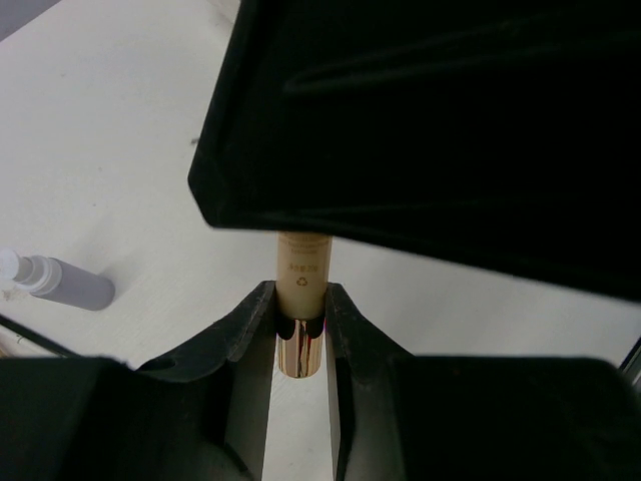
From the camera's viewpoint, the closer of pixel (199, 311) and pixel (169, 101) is pixel (199, 311).
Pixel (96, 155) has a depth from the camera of 39.5 centimeters.
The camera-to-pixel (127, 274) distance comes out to 35.9 centimeters.
